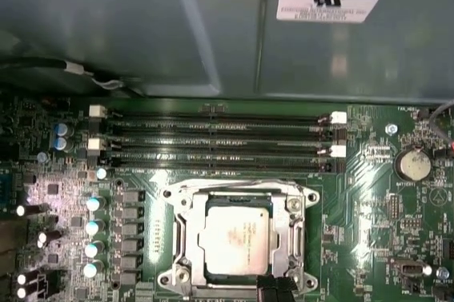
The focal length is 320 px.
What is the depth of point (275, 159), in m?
0.206
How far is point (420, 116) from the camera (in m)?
0.209
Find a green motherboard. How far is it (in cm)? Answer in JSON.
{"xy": [376, 203], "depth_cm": 20.8}
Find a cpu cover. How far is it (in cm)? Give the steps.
Location: (186, 239)
Edges: (175, 237), (304, 239)
Size in the image = √((304 − 175)² + (239 − 237)²) = 129 px
Real size ≈ 8.2 cm
Distance = focal length × real size ÷ size in the image = 320 × 8.2 ÷ 129 = 20.3 cm
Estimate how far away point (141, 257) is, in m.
0.204
